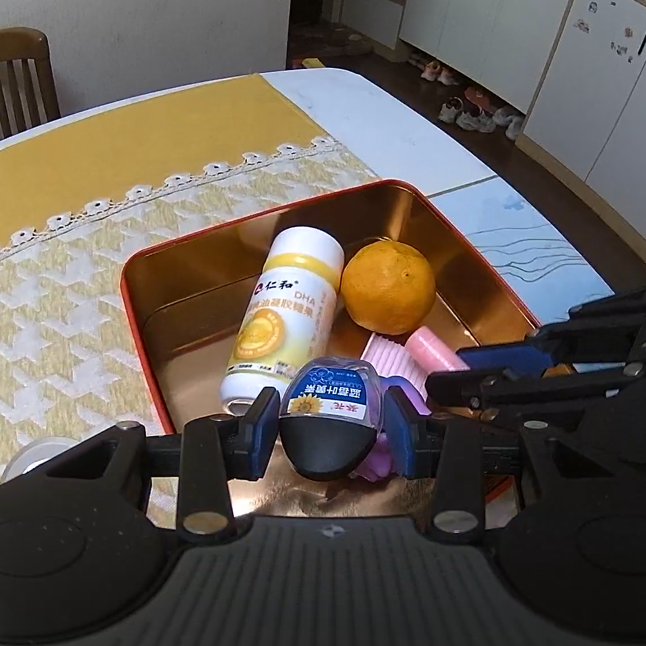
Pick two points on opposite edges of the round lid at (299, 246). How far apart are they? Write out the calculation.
Actual size ≈ 4.1 cm
Edges: (273, 241), (343, 256)
Size in pixels = √((343 − 273)² + (256 − 241)²) = 72 px
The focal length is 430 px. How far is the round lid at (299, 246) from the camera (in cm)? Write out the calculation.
Depth = focal length × actual size ÷ size in pixels = 430 × 4.1 ÷ 72 = 24.5 cm
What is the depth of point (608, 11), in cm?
116.1
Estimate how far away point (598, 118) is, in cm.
145.0
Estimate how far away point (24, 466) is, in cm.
16.0
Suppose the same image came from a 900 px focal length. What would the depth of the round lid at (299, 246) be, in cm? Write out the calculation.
Depth = focal length × actual size ÷ size in pixels = 900 × 4.1 ÷ 72 = 51.2 cm
